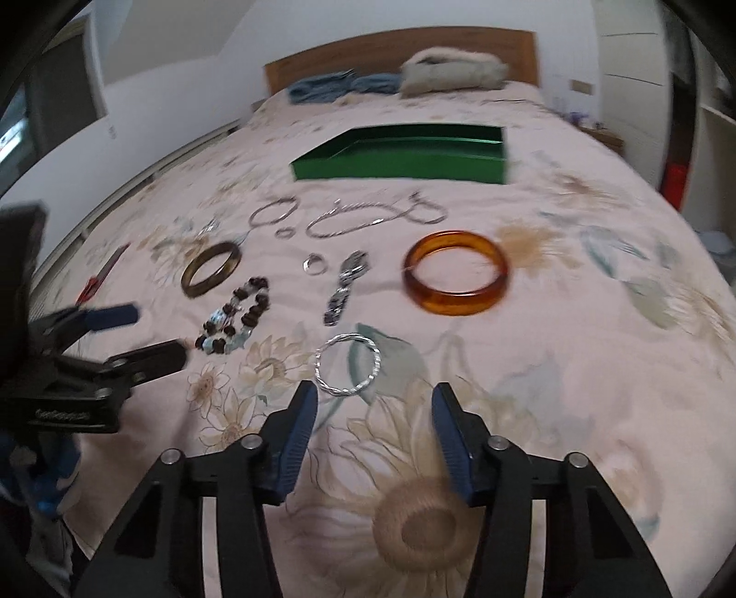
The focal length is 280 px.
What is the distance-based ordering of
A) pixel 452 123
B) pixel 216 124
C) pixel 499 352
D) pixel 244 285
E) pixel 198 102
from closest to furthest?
pixel 499 352, pixel 244 285, pixel 452 123, pixel 198 102, pixel 216 124

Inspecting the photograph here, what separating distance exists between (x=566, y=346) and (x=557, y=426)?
0.049m

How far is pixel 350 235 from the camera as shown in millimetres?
250

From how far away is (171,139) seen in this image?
4.344 feet

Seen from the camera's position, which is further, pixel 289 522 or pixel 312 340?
pixel 312 340

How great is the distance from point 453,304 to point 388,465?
0.332 ft

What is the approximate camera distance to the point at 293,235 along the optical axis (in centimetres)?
27.0

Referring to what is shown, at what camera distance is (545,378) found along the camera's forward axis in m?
0.126

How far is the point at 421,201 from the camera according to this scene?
27.1 cm

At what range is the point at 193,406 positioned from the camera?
15.4 cm

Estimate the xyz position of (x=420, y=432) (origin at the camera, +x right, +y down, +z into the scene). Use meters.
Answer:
(0.022, 0.056, 0.124)

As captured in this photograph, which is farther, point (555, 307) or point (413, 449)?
point (555, 307)

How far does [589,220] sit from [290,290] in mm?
284

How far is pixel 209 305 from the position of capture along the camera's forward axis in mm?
221

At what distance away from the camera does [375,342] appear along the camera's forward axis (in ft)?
0.548

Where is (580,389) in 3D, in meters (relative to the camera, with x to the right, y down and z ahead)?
(0.108, 0.040, 0.117)

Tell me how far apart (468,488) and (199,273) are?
0.303m
